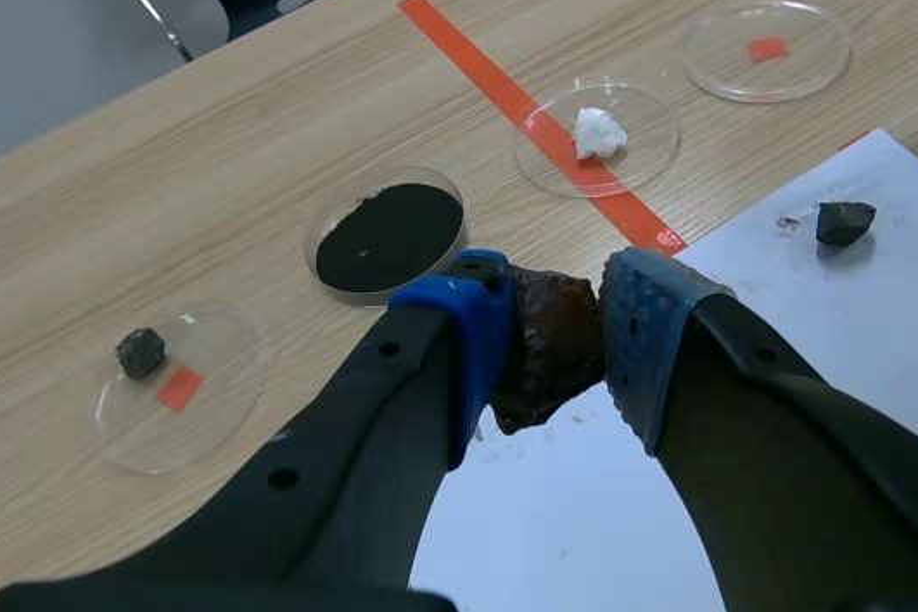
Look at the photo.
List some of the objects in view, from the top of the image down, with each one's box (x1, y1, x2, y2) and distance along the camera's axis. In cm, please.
clear petri dish: [683, 0, 852, 104], 39.7 cm
clear petri dish: [512, 81, 679, 197], 38.9 cm
white rock: [574, 107, 628, 161], 36.7 cm
clear petri dish: [304, 166, 469, 306], 37.2 cm
black rock: [816, 202, 877, 247], 29.5 cm
clear petri dish: [95, 308, 265, 474], 33.9 cm
black rock: [116, 328, 166, 380], 33.8 cm

